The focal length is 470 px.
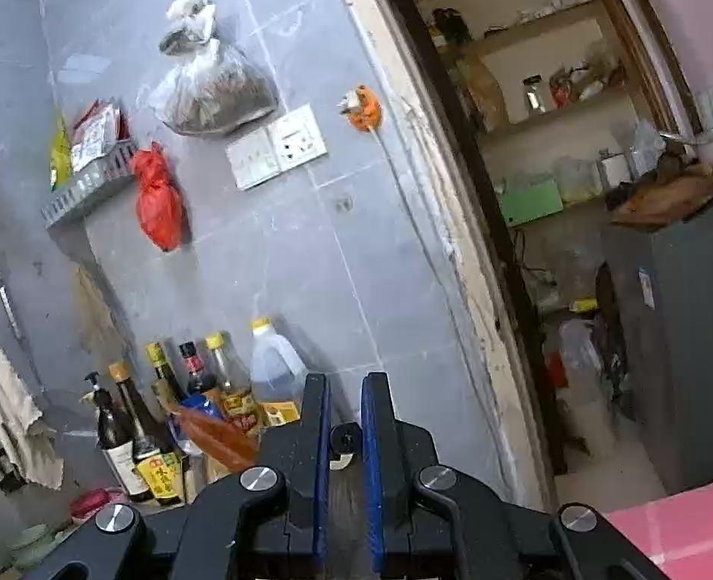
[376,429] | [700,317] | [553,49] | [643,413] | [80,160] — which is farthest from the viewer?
[553,49]

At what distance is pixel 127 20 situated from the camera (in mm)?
777

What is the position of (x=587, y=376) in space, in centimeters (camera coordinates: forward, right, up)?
(146.5, 80.8, -30.8)

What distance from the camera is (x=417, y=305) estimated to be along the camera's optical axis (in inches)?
28.06

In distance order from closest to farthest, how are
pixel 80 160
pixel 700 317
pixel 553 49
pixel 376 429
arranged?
pixel 376 429, pixel 80 160, pixel 700 317, pixel 553 49

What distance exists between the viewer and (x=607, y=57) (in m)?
1.572

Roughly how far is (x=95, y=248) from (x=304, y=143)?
585 millimetres

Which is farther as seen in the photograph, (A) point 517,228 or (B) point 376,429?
(A) point 517,228

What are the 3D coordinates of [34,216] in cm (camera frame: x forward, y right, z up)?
(81.6, -69.0, 15.1)

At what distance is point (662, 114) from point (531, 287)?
0.933 metres

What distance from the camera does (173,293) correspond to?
2.880 feet

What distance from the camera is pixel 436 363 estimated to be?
72.4 centimetres

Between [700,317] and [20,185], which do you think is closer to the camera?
[20,185]

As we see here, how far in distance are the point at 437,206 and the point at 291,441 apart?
61.7cm

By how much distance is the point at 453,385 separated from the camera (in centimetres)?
72.2

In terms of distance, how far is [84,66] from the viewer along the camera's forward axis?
84.5cm

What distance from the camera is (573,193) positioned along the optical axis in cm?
170.7

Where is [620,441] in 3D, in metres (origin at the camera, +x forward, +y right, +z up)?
(1.516, 1.016, -0.587)

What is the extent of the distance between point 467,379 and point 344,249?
0.931 ft

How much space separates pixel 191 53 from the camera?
0.666 meters

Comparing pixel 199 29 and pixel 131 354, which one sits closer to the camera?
pixel 199 29

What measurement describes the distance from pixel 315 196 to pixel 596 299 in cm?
130.1

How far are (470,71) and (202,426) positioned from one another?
1.751 metres
